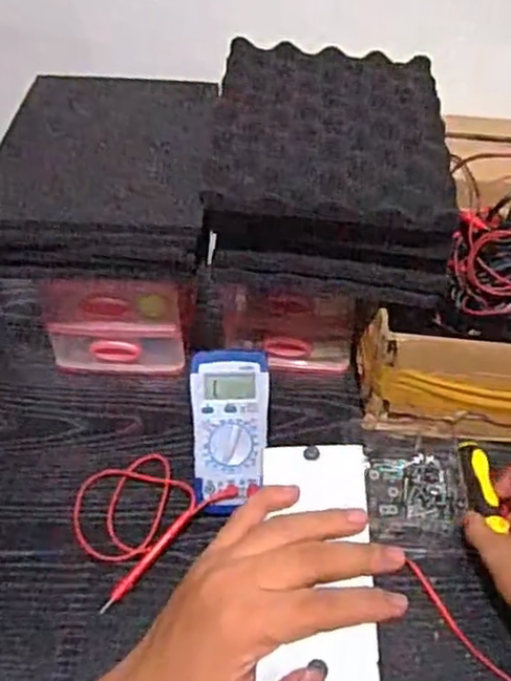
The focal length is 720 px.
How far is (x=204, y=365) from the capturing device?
63.0 cm

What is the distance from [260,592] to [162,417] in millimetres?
379

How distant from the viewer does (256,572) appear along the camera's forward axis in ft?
1.22

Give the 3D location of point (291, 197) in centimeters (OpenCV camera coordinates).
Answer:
(3.0, -10.9, 56.0)

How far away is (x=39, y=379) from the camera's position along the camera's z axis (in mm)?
759

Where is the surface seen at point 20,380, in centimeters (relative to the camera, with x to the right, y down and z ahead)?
(-23.3, 4.2, 75.6)

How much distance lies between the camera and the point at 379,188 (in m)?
0.56

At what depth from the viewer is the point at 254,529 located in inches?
15.41

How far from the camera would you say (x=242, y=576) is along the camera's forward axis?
37.0 cm

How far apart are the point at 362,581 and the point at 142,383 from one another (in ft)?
1.36

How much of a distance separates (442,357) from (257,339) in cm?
20.6

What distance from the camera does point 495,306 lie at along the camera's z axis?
0.62 metres

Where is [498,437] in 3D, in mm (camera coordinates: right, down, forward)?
(242, 96, 686)

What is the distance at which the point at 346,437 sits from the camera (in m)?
0.68

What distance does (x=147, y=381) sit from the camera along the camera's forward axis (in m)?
0.74

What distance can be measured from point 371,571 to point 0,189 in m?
0.46
